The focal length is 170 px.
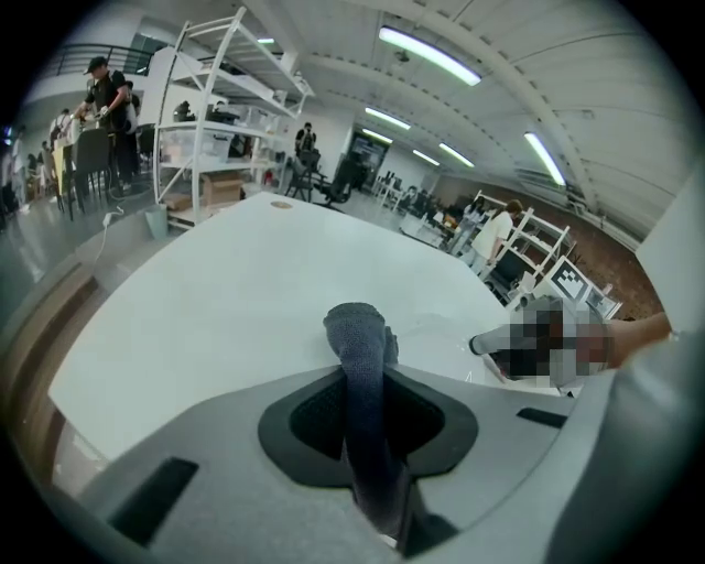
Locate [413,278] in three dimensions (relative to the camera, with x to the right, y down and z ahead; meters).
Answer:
(0.124, -0.009, 0.363)

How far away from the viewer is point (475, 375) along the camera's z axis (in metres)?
0.211

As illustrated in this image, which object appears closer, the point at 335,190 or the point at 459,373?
the point at 459,373

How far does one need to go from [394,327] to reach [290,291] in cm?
15.2

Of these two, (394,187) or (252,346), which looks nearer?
(252,346)

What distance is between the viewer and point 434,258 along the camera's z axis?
1.734ft

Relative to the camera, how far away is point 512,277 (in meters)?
2.719

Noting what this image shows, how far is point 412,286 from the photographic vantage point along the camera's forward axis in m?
0.334

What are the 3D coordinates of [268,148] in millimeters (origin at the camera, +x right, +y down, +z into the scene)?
(-1512, -2265, 2171)

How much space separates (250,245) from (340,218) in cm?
29.3

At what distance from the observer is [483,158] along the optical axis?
351.8 centimetres

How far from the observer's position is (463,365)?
0.219 m

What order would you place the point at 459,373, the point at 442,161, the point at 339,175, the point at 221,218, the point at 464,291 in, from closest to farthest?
the point at 459,373 → the point at 221,218 → the point at 464,291 → the point at 339,175 → the point at 442,161

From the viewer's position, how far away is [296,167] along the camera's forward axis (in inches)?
102.35

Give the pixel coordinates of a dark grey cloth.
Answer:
[359,331]

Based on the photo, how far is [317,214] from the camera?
17.27 inches

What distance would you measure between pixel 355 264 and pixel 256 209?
27.1 cm

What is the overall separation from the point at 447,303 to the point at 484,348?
0.417ft
